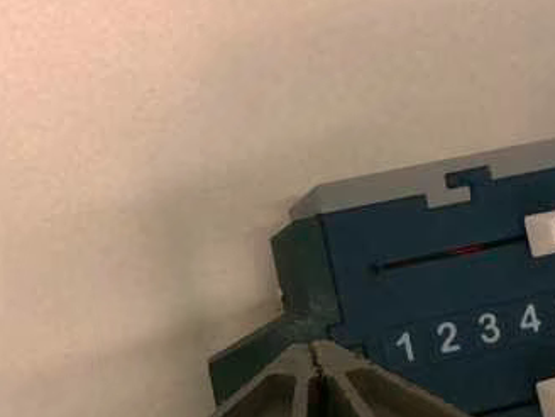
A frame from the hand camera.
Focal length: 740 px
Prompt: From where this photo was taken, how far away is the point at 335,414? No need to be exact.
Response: 112 millimetres

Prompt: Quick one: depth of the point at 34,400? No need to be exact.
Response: 315 millimetres

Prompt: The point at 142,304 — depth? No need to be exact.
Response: 325 millimetres

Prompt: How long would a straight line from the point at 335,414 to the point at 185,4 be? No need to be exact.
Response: 269 millimetres

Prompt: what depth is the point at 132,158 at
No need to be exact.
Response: 333 millimetres

